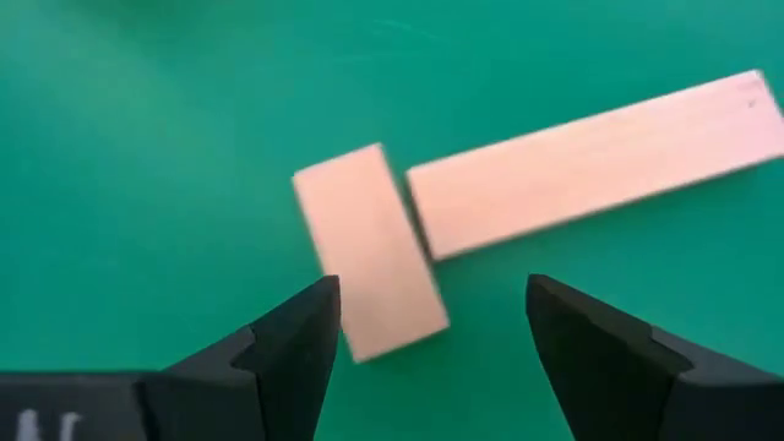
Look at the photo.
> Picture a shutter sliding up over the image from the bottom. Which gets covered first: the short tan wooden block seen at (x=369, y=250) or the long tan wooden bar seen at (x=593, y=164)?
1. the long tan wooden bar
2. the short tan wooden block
2
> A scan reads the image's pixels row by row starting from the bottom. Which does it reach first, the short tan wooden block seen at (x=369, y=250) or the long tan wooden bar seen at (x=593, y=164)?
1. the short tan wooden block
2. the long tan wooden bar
1
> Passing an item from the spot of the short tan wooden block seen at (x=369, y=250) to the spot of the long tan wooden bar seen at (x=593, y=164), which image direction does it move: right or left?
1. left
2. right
2
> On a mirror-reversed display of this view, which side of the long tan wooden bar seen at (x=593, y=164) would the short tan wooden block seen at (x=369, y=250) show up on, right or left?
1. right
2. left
1
